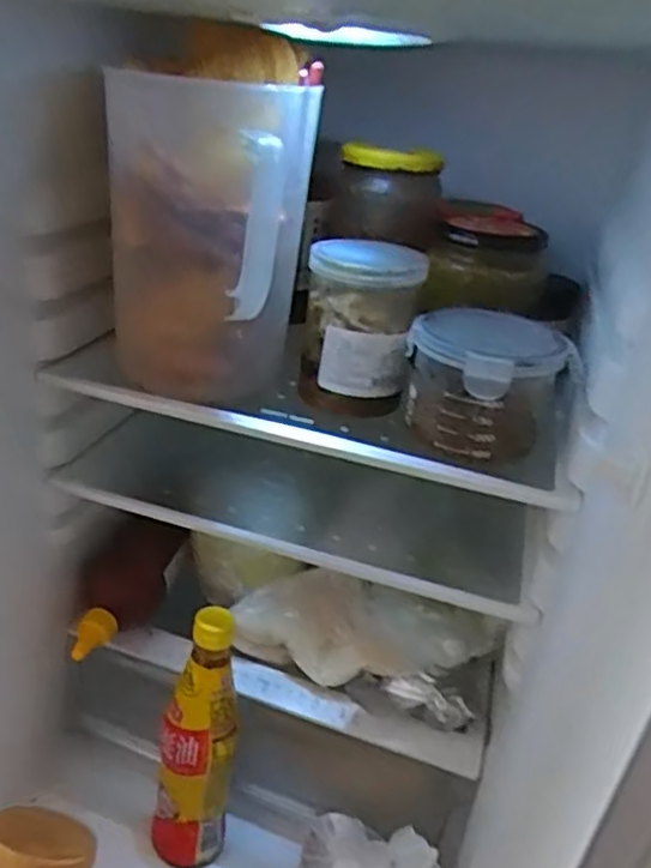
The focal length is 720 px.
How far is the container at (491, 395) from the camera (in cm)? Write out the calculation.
Endpoints: (407, 378), (579, 378)
Real size ≈ 12.1 cm
Apparent size = 579 − 407 = 172 px
Distance from the camera = focal length × real size / apparent size = 720 × 12.1 / 172 = 50.7 cm
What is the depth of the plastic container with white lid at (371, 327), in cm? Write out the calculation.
Endpoints: (363, 239), (363, 417)
Real size ≈ 13.5 cm
Apparent size = 417 − 239 = 178 px
Distance from the camera = focal length × real size / apparent size = 720 × 13.5 / 178 = 54.6 cm
